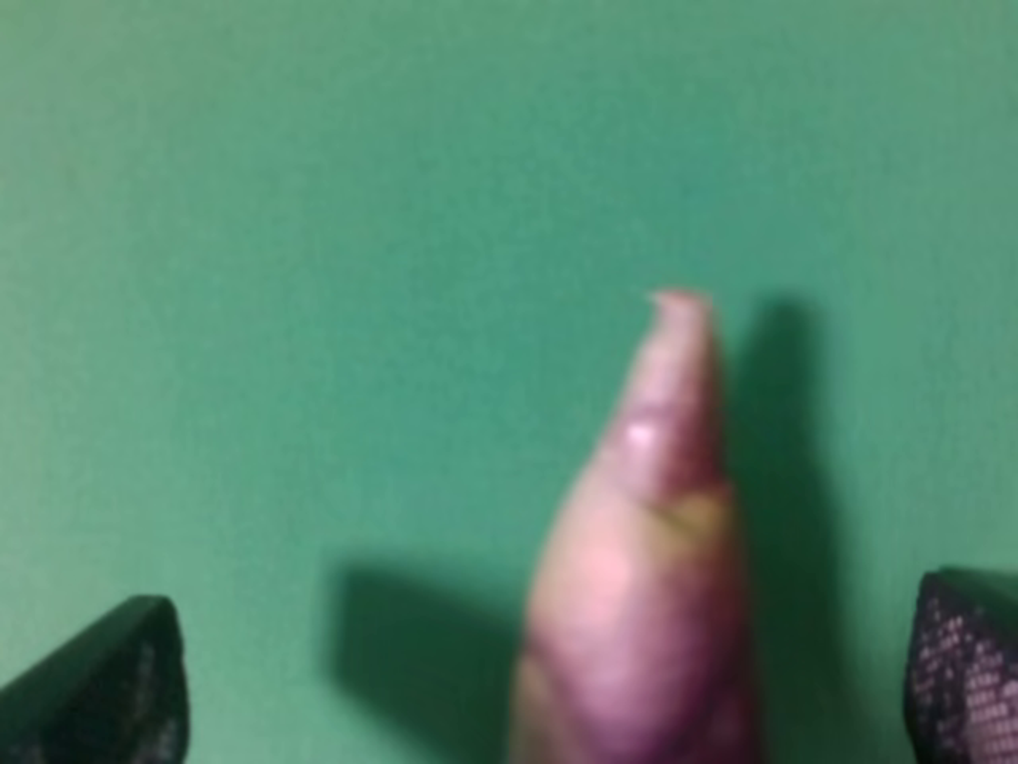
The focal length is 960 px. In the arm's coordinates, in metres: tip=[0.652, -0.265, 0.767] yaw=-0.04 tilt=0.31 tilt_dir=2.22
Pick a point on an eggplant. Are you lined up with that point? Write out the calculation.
Eggplant: pixel (644, 573)
Where the gripper would land: (548, 622)
Error right in the image: about 0.013 m
Error up in the image: about 0.012 m
Image right, in the arm's axes = (cos(yaw), sin(yaw)) = (cos(-0.04), sin(-0.04)) = (0.999, -0.040)
Image up, in the arm's axes = (-sin(yaw), cos(yaw)) = (0.040, 0.999)
Move = error right * image right + error up * image up = 0.013 * (0.999, -0.040) + 0.012 * (0.040, 0.999) = (0.013, 0.011) m
Target = tip + move = (0.652, -0.265) + (0.013, 0.011) = (0.665, -0.254) m
Distance to move = sqrt(0.013^2 + 0.011^2) = 0.017 m
Lined up (within 0.02 m)? 0.017 < 0.02, so yes
